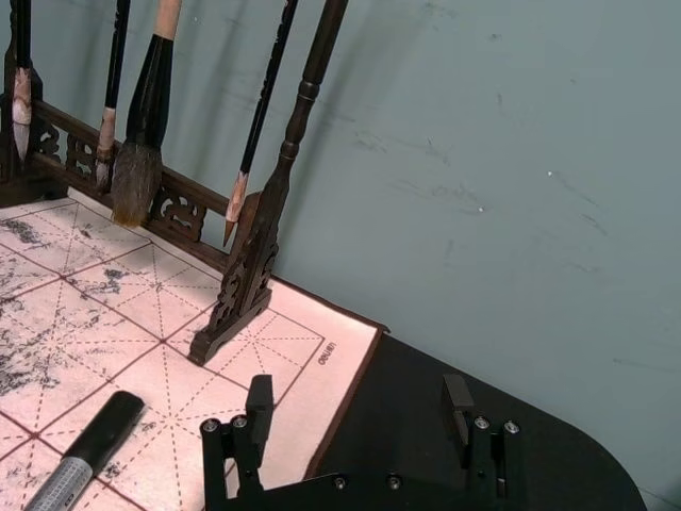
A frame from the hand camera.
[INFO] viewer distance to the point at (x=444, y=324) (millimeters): 417
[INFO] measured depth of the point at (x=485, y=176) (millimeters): 363
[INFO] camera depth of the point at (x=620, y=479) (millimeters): 340
